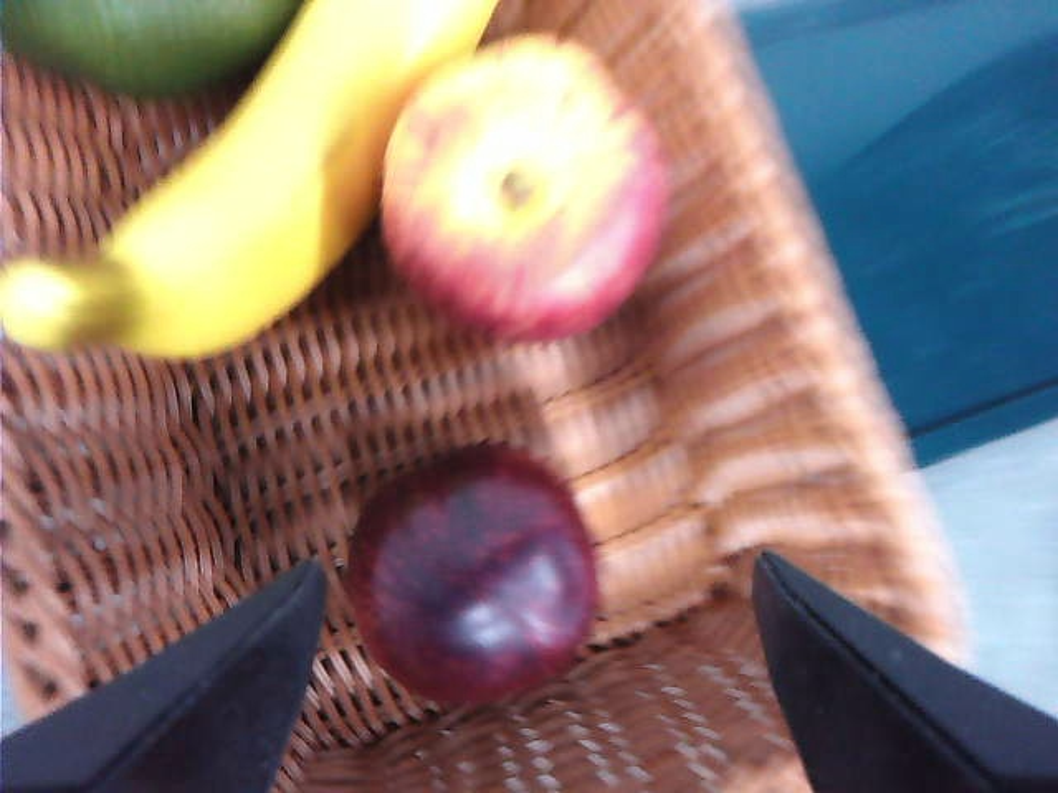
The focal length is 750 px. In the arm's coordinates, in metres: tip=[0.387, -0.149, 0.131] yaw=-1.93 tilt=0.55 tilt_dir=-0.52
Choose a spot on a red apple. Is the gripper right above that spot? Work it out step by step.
Red apple: at (521, 184)
Spot straight below the gripper: (532, 568)
Offset right in the picture ≈ -0.003 m
Offset up in the picture ≈ 0.081 m
Picture right, in the arm's axes = (cos(yaw), sin(yaw)) = (cos(-1.93), sin(-1.93)) = (-0.352, -0.936)
Picture up, in the arm's axes = (-sin(yaw), cos(yaw)) = (0.936, -0.352)
Move = offset right × picture right + offset up × picture up = -0.003 × (-0.352, -0.936) + 0.081 × (0.936, -0.352) = (0.077, -0.026) m
New position = tip + move = (0.387, -0.149) + (0.077, -0.026) = (0.464, -0.175) m
Length of the move = √(0.077² + (-0.026)²) = 0.081 m
Lined up (within 0.02 m)? 0.081 ≥ 0.02, so no
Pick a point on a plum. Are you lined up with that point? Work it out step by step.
Plum: at (473, 570)
Spot straight below the gripper: (532, 568)
Offset right in the picture ≈ -0.013 m
Offset up in the picture ≈ 0.000 m
Picture right, in the arm's axes = (cos(yaw), sin(yaw)) = (cos(-1.93), sin(-1.93)) = (-0.352, -0.936)
Picture up, in the arm's axes = (-sin(yaw), cos(yaw)) = (0.936, -0.352)
Move = offset right × picture right + offset up × picture up = -0.013 × (-0.352, -0.936) + 0.000 × (0.936, -0.352) = (0.005, 0.012) m
New position = tip + move = (0.387, -0.149) + (0.005, 0.012) = (0.392, -0.137) m
Length of the move = √(0.005² + 0.012²) = 0.013 m
Lined up (within 0.02 m)? 0.013 < 0.02, so yes
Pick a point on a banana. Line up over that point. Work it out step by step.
Banana: at (250, 215)
Spot straight below the gripper: (532, 568)
Offset right in the picture ≈ -0.062 m
Offset up in the picture ≈ 0.078 m
Picture right, in the arm's axes = (cos(yaw), sin(yaw)) = (cos(-1.93), sin(-1.93)) = (-0.352, -0.936)
Picture up, in the arm's axes = (-sin(yaw), cos(yaw)) = (0.936, -0.352)
Move = offset right × picture right + offset up × picture up = -0.062 × (-0.352, -0.936) + 0.078 × (0.936, -0.352) = (0.095, 0.031) m
New position = tip + move = (0.387, -0.149) + (0.095, 0.031) = (0.482, -0.118) m
Length of the move = √(0.095² + 0.031²) = 0.100 m
Lined up before the move (within 0.02 m)? 0.100 ≥ 0.02, so no
